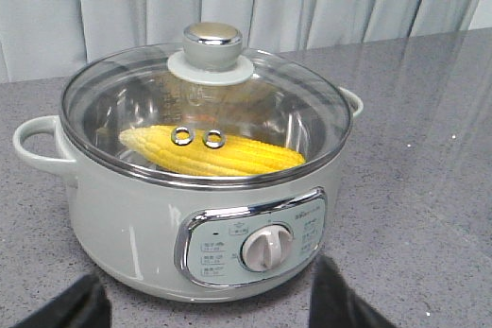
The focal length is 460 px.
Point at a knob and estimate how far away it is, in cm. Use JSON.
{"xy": [267, 248], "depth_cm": 32.3}
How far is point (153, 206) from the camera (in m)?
0.31
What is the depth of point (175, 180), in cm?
29.9
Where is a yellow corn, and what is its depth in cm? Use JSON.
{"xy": [244, 156], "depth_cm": 40.8}
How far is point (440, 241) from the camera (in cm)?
47.7
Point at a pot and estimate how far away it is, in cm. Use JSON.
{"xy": [177, 235], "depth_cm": 32.1}
